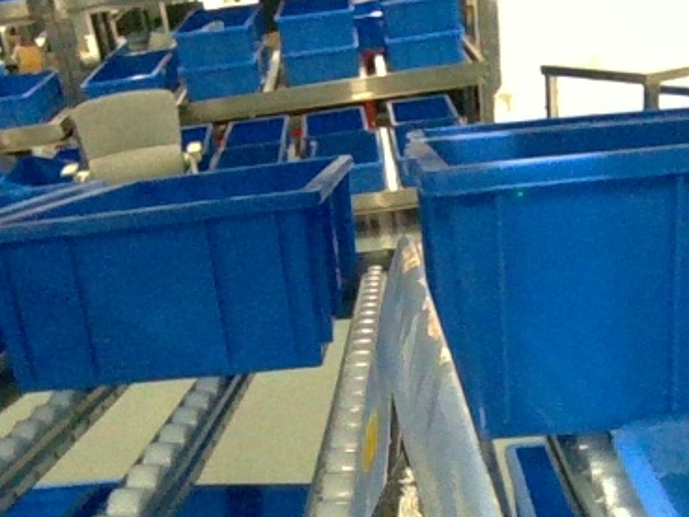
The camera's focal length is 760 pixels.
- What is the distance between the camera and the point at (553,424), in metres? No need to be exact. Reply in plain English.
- Looking through the camera, the point at (553,424) is about 0.46 m away.
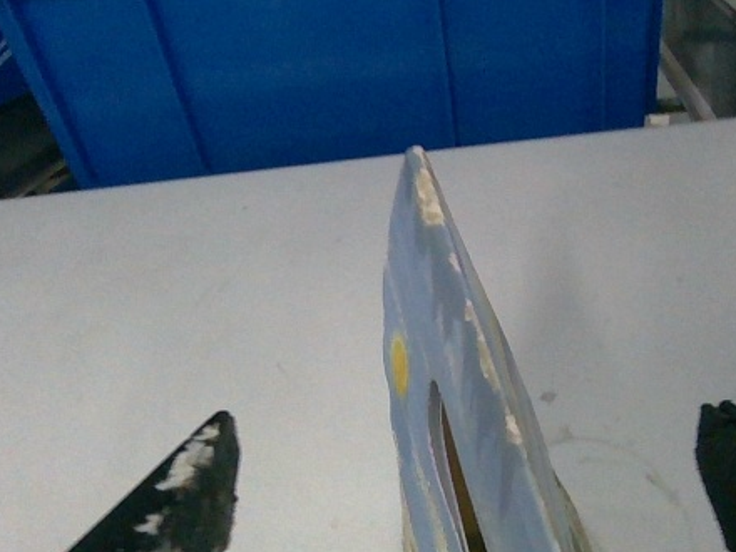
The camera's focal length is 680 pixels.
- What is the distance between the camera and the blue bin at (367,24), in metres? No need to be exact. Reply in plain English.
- Looking through the camera, the blue bin at (367,24) is about 0.43 m away.
